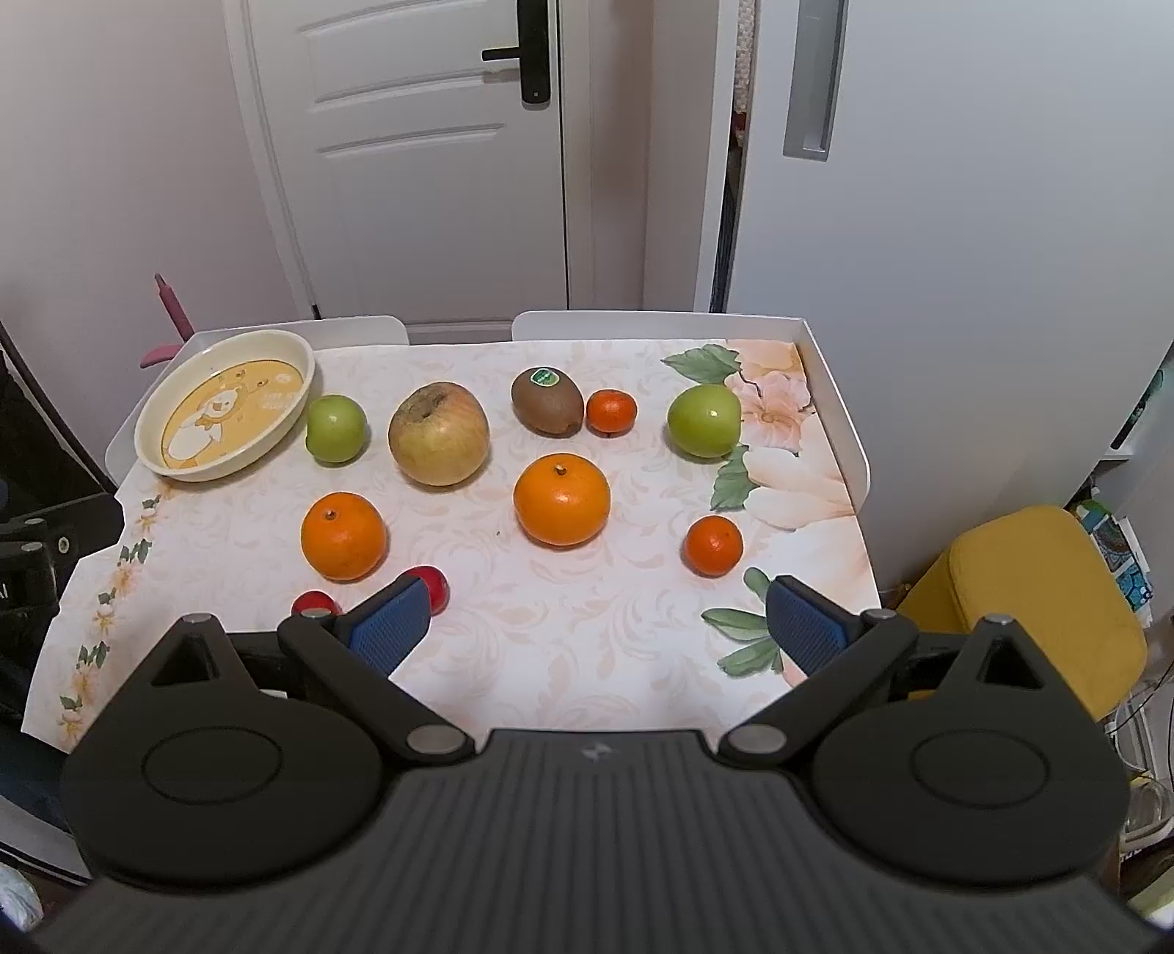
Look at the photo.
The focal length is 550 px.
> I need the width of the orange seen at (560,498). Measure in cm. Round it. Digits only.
6
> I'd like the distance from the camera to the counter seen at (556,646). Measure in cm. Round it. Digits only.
31
